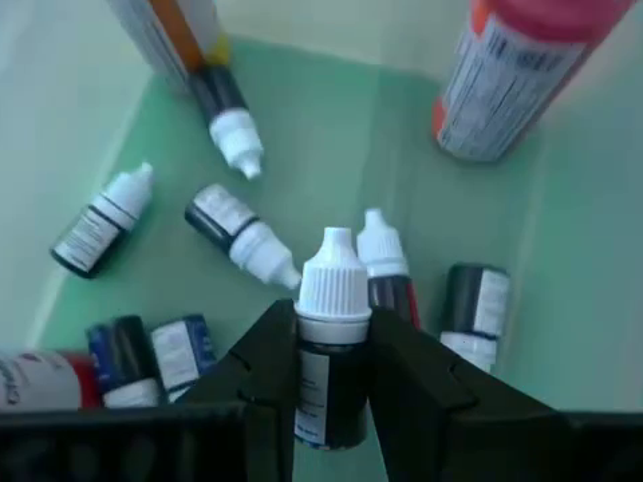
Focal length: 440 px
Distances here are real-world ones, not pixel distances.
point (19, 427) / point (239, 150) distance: 5.5 inches
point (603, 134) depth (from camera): 6.8 inches
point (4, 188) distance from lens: 7.2 inches
